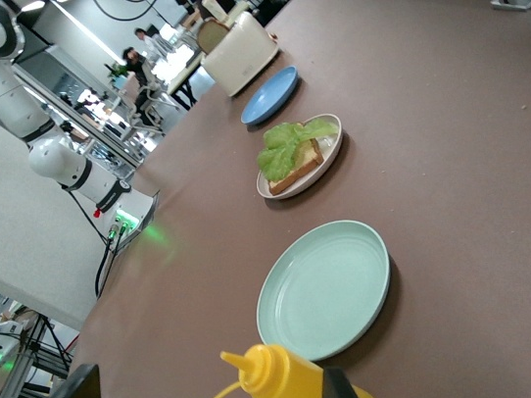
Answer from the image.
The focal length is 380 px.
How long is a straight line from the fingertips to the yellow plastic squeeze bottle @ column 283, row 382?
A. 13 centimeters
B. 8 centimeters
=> A. 13 centimeters
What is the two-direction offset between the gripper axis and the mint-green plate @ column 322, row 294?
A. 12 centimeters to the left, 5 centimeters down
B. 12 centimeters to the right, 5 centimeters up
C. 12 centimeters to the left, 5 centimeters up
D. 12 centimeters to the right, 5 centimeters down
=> D. 12 centimeters to the right, 5 centimeters down
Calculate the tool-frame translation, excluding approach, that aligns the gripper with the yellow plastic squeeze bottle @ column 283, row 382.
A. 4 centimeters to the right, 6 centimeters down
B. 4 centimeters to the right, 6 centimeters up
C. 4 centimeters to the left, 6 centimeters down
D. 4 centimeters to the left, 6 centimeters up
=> A. 4 centimeters to the right, 6 centimeters down
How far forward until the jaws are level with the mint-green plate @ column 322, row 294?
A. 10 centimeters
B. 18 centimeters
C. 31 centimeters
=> C. 31 centimeters
